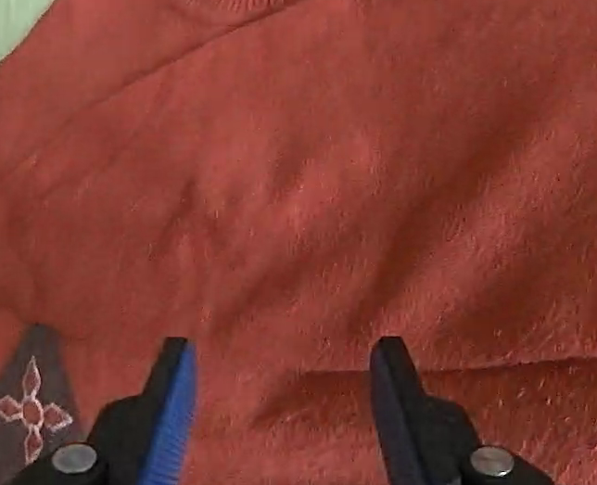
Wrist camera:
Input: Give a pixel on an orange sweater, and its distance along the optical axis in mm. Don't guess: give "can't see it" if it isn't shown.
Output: (472, 198), 179mm
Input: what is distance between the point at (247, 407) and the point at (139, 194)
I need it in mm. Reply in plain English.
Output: 116mm or so.
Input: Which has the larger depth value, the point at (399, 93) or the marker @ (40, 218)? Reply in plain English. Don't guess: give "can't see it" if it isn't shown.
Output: can't see it
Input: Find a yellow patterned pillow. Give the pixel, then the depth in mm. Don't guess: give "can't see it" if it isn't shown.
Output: can't see it
